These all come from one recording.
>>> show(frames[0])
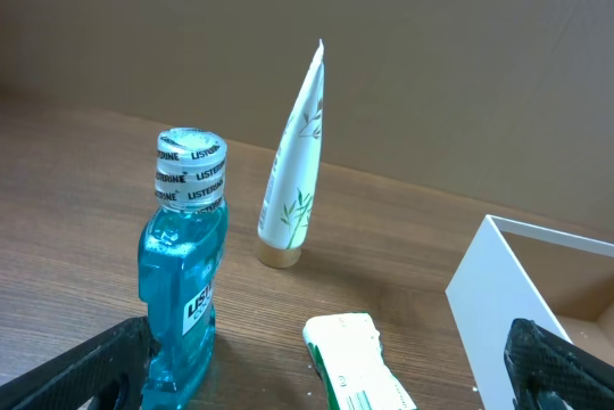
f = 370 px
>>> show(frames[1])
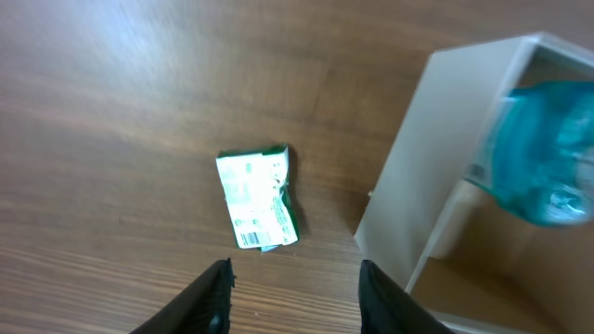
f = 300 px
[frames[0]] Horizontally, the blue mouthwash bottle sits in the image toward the left.
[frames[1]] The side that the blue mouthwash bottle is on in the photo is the right.
